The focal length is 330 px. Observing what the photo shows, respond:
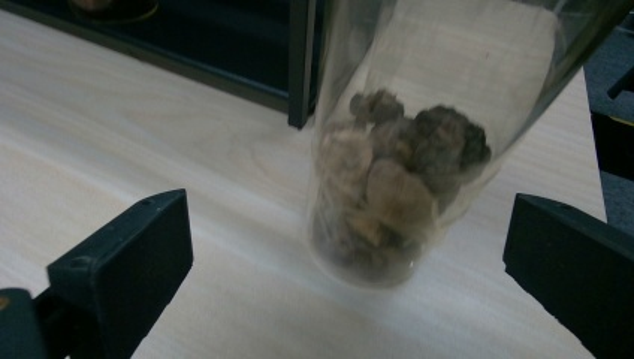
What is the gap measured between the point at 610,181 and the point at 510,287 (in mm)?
1254

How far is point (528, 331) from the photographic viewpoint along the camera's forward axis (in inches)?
5.78

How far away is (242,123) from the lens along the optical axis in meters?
0.22

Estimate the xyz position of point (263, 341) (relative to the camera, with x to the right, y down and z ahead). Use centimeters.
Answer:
(-2.2, 6.9, 13.7)

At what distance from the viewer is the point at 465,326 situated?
0.15 meters

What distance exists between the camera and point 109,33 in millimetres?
243

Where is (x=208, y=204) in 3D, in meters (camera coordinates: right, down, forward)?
(-0.059, 0.014, 0.176)

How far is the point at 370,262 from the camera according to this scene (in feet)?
0.45

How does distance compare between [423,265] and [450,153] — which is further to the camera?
[423,265]

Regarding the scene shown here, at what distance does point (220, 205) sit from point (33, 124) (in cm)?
13.8

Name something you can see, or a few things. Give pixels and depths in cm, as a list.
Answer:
- jar (396, 172): 10.0 cm

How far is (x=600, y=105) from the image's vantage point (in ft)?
4.07

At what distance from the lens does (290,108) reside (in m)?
0.21

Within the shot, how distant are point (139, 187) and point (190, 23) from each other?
14.9cm

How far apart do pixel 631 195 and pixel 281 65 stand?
1.31 meters

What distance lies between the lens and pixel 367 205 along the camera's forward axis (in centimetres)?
11.3

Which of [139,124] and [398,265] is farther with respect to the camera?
[139,124]

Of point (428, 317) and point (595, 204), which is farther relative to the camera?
point (595, 204)
